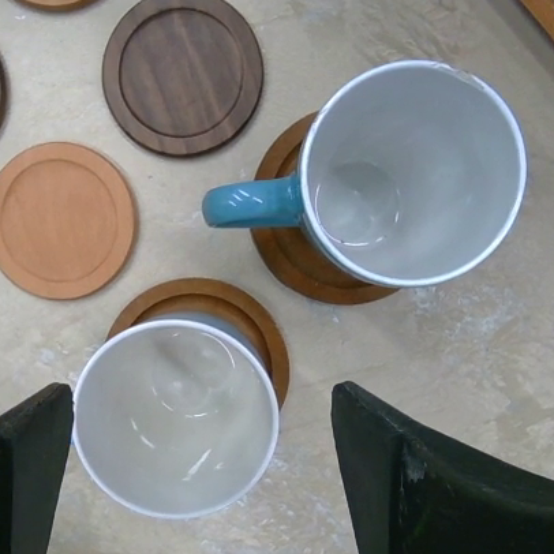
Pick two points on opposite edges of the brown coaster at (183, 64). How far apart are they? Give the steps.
Real span ≈ 8.9 cm
Opposite edges: (103, 77), (262, 77)
Apparent span = 262 − 103 = 159 px
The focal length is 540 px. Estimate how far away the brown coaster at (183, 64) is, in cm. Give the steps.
Distance from the camera = focal length × real span / apparent span = 540 × 8.9 / 159 = 30.2 cm
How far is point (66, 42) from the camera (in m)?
0.303
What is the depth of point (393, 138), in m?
0.250
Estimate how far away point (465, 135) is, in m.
0.214
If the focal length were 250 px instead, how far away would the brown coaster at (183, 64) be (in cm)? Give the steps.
Distance from the camera = focal length × real span / apparent span = 250 × 8.9 / 159 = 14.0 cm
